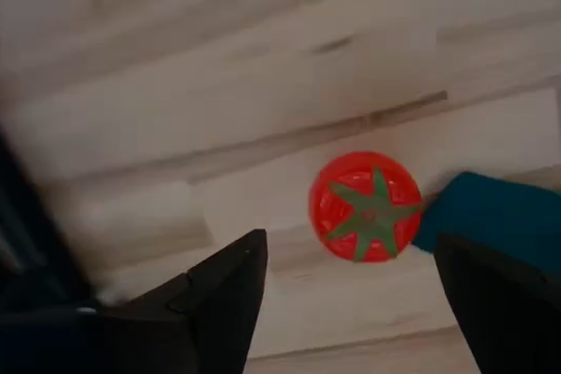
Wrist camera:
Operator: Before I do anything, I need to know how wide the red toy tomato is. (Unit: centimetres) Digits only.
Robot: 5.2
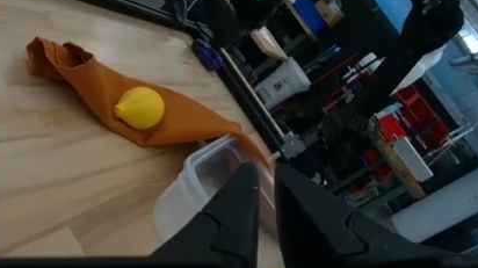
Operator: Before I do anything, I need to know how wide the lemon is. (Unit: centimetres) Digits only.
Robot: 4.6
